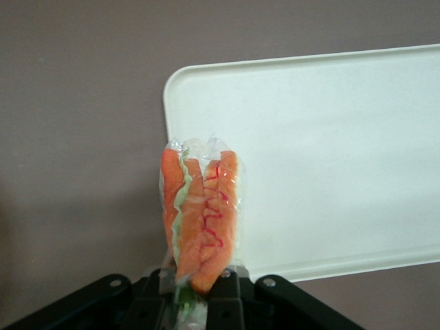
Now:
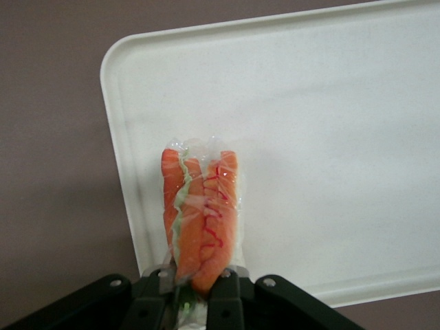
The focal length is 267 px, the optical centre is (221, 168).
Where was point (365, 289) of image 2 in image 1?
[358, 263]
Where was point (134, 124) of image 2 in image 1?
[187, 130]
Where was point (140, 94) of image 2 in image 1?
[193, 109]
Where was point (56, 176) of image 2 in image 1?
[125, 168]
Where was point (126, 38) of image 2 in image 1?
[185, 69]
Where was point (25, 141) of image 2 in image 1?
[104, 141]
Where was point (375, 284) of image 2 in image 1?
[366, 260]
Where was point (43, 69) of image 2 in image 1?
[123, 89]
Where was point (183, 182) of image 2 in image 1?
moved
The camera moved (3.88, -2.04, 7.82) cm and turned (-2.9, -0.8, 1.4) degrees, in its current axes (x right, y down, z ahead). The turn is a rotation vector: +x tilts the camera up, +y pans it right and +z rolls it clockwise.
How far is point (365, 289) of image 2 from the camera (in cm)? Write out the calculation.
In image 1: (358, 263)
Lens distortion: small
Corrected for the turn = (358, 263) rotated by (2.9, 0.8, -1.4) degrees = (363, 245)
Disparity in y = 245 - 289 = -44 px
Pixels from centre = 245 - 168 = 77 px
Depth = (focal length * move down - pixels from centre * move ahead) / disparity = (267 * (-2.04) - 77 * 7.82) / (-44) = (-544.68 - 602.14) / (-44) = -1146.82 / (-44) = 26.1 cm
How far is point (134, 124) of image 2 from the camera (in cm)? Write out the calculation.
In image 1: (187, 130)
Lens distortion: small
Corrected for the turn = (187, 130) rotated by (2.9, 0.8, -1.4) degrees = (189, 117)
Disparity in x = 189 - 134 = 55 px
Pixels from centre = 189 - 221 = -32 px
Depth = (focal length * move right - pixels from centre * move ahead) / disparity = (267 * 3.88 - (-32) * 7.82) / 55 = (1035.96 - (-250.24)) / 55 = 1286.2 / 55 = 23.4 cm
